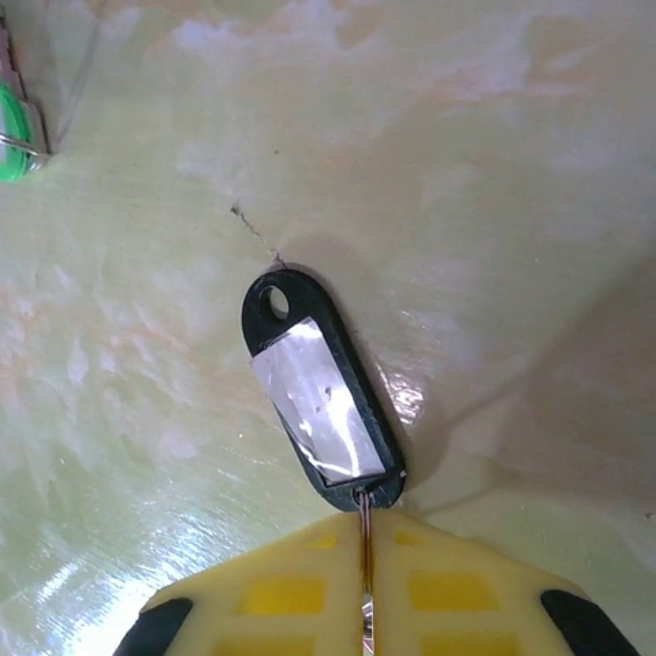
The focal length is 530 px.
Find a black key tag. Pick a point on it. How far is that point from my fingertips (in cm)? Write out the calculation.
Where the fingertips would meet: at (366, 537), depth: about 9.3 cm
Black key tag: at (308, 368), depth: about 9.7 cm
Forward = object depth - fingertip depth = 9.7 - 9.3 = 0.4 cm
Right of the fingertips: about -1.1 cm
Down from the fingertips: about -2.9 cm
Distance = sqrt(forward^2 + right^2 + down^2) = sqrt(0.4^2 + (-1.1)^2 + (-2.9)^2) = 3.1 cm
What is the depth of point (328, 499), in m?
0.103
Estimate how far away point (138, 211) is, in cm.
11.3
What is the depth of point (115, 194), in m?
0.116
